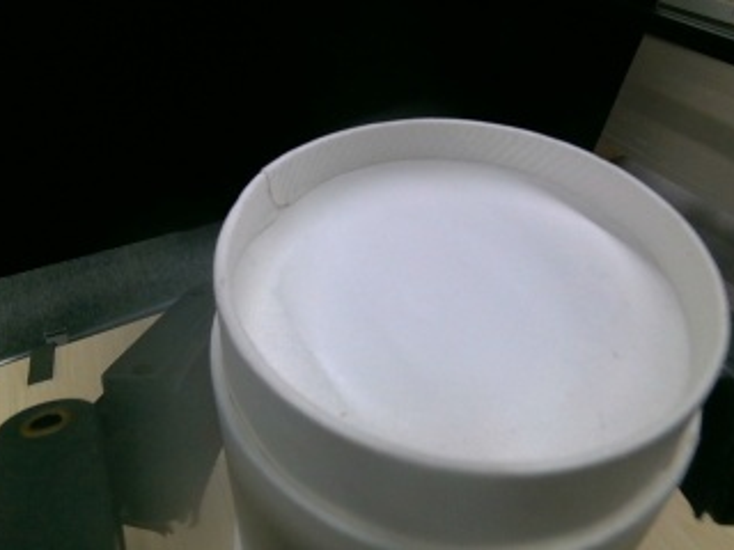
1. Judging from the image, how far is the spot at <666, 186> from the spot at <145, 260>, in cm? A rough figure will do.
162 centimetres.
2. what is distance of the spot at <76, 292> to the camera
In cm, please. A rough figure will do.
152 centimetres.
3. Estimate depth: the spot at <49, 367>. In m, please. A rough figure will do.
0.47 metres.
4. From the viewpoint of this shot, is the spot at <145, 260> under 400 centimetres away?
Yes.
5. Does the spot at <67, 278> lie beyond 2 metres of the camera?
No.
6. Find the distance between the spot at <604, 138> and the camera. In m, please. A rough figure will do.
1.59 metres.
